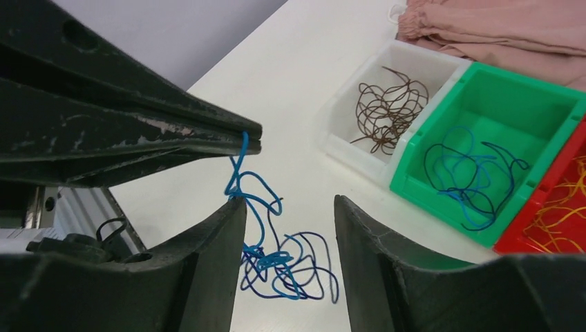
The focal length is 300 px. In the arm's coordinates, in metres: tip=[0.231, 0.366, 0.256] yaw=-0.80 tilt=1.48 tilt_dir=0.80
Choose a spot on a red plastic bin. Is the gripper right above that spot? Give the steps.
Red plastic bin: pixel (526, 238)
Spot straight below the gripper: (354, 292)
Offset right in the picture ~ 0.171 m
Offset up in the picture ~ 0.030 m
Picture right, in the arm's axes = (cos(yaw), sin(yaw)) = (cos(-0.80), sin(-0.80)) = (0.697, -0.717)
Picture up, in the arm's axes = (-sin(yaw), cos(yaw)) = (0.717, 0.697)
Move = offset right * picture right + offset up * picture up = 0.171 * (0.697, -0.717) + 0.030 * (0.717, 0.697) = (0.141, -0.102) m
Target = tip + move = (0.231, 0.366) + (0.141, -0.102) = (0.372, 0.264) m
Distance to move = sqrt(0.141**2 + (-0.102)**2) = 0.174 m
Lined up (within 0.02 m)? 0.174 >= 0.02, so no
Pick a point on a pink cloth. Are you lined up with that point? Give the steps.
Pink cloth: pixel (522, 36)
Spot straight below the gripper: (354, 292)
Offset right in the picture ~ 0.249 m
Offset up in the picture ~ 0.270 m
Picture right, in the arm's axes = (cos(yaw), sin(yaw)) = (cos(-0.80), sin(-0.80)) = (0.697, -0.717)
Picture up, in the arm's axes = (-sin(yaw), cos(yaw)) = (0.717, 0.697)
Move = offset right * picture right + offset up * picture up = 0.249 * (0.697, -0.717) + 0.270 * (0.717, 0.697) = (0.367, 0.010) m
Target = tip + move = (0.231, 0.366) + (0.367, 0.010) = (0.598, 0.376) m
Distance to move = sqrt(0.367**2 + 0.010**2) = 0.367 m
Lined up (within 0.02 m)? 0.367 >= 0.02, so no
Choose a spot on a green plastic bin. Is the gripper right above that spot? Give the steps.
Green plastic bin: pixel (522, 112)
Spot straight below the gripper: (354, 292)
Offset right in the picture ~ 0.226 m
Offset up in the picture ~ 0.182 m
Picture right, in the arm's axes = (cos(yaw), sin(yaw)) = (cos(-0.80), sin(-0.80)) = (0.697, -0.717)
Picture up, in the arm's axes = (-sin(yaw), cos(yaw)) = (0.717, 0.697)
Move = offset right * picture right + offset up * picture up = 0.226 * (0.697, -0.717) + 0.182 * (0.717, 0.697) = (0.288, -0.035) m
Target = tip + move = (0.231, 0.366) + (0.288, -0.035) = (0.519, 0.331) m
Distance to move = sqrt(0.288**2 + (-0.035)**2) = 0.290 m
Lined up (within 0.02 m)? 0.290 >= 0.02, so no
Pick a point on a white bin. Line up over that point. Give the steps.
White bin: pixel (430, 67)
Spot straight below the gripper: (354, 292)
Offset right in the picture ~ 0.140 m
Offset up in the picture ~ 0.265 m
Picture right, in the arm's axes = (cos(yaw), sin(yaw)) = (cos(-0.80), sin(-0.80)) = (0.697, -0.717)
Picture up, in the arm's axes = (-sin(yaw), cos(yaw)) = (0.717, 0.697)
Move = offset right * picture right + offset up * picture up = 0.140 * (0.697, -0.717) + 0.265 * (0.717, 0.697) = (0.288, 0.084) m
Target = tip + move = (0.231, 0.366) + (0.288, 0.084) = (0.519, 0.450) m
Distance to move = sqrt(0.288**2 + 0.084**2) = 0.300 m
Lined up to begin with (within 0.02 m)? 0.300 >= 0.02, so no
